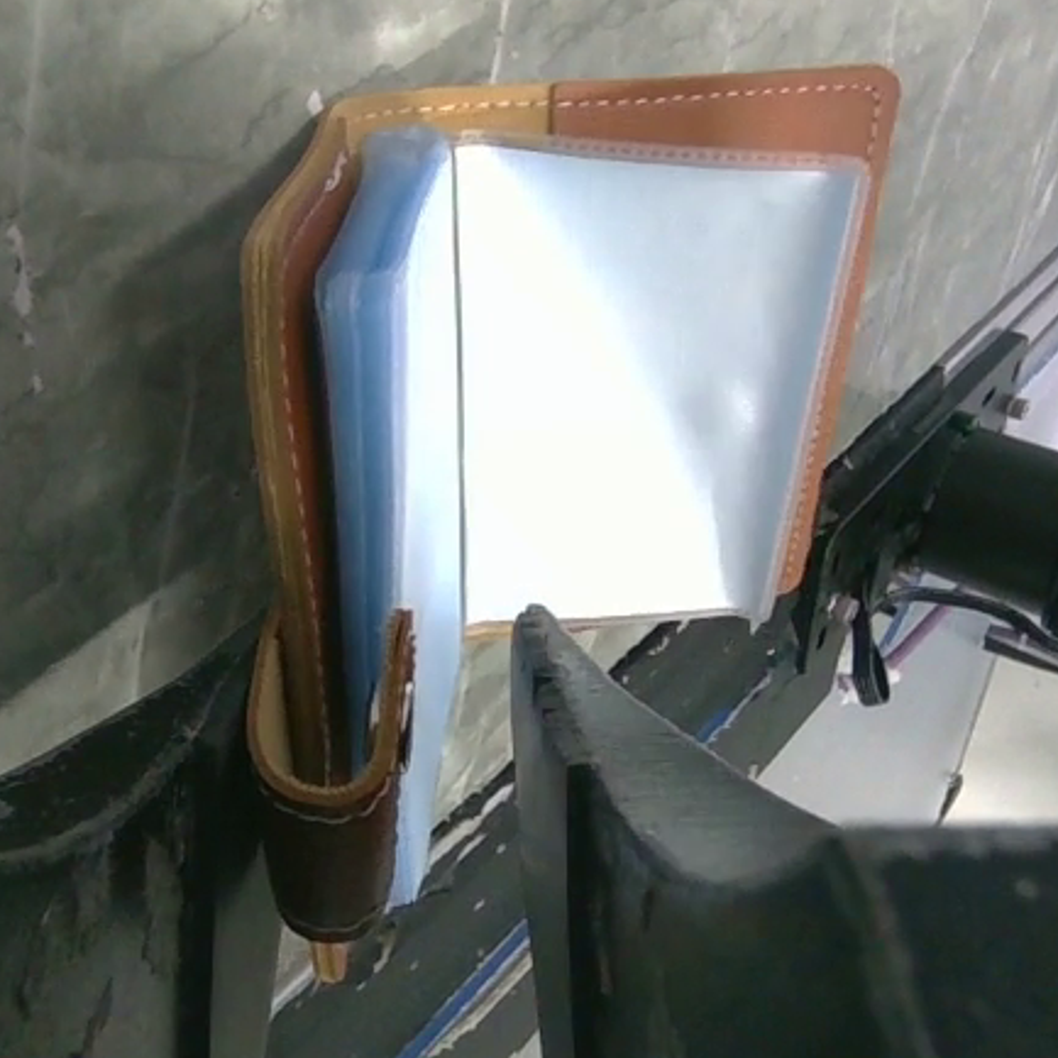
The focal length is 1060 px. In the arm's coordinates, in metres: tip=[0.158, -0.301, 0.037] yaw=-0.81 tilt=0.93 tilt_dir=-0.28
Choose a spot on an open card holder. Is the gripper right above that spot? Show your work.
Open card holder: pixel (641, 343)
Spot straight below the gripper: (258, 541)
Error right in the picture: about 0.048 m
Error up in the picture: about 0.030 m
Picture right, in the arm's axes = (cos(yaw), sin(yaw)) = (cos(-0.81), sin(-0.81)) = (0.689, -0.724)
Picture up, in the arm's axes = (-sin(yaw), cos(yaw)) = (0.724, 0.689)
Move = error right * picture right + error up * picture up = 0.048 * (0.689, -0.724) + 0.030 * (0.724, 0.689) = (0.055, -0.014) m
Target = tip + move = (0.158, -0.301) + (0.055, -0.014) = (0.213, -0.315) m
Length of the move = sqrt(0.055^2 + (-0.014)^2) = 0.057 m
Lined up (within 0.02 m)? 0.057 >= 0.02, so no
